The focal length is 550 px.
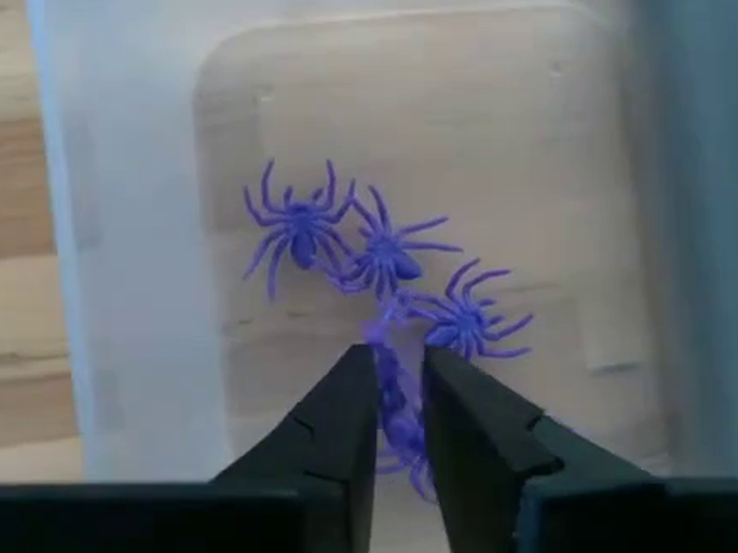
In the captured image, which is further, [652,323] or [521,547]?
[652,323]

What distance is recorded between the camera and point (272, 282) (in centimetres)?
13.2

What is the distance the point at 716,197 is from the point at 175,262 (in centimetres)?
13.8

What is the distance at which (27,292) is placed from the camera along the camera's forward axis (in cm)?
12.6

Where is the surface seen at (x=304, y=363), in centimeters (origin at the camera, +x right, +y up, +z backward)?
(-1.5, -2.1, -13.2)

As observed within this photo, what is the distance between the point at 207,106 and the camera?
0.131 m

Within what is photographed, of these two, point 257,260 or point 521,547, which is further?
point 257,260

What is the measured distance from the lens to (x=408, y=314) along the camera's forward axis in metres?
0.135

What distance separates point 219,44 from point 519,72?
0.075 meters

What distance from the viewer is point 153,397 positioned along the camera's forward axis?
129 millimetres

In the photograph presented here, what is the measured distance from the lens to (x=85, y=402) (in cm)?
12.7

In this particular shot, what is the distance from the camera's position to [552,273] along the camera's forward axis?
0.454ft

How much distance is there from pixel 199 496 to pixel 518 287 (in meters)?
0.114

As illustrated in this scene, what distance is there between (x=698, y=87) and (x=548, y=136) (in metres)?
0.043

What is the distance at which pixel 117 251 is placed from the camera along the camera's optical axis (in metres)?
0.129

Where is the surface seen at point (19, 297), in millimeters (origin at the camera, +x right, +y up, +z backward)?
(-82, -5, -126)

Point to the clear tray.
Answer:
[121,223]
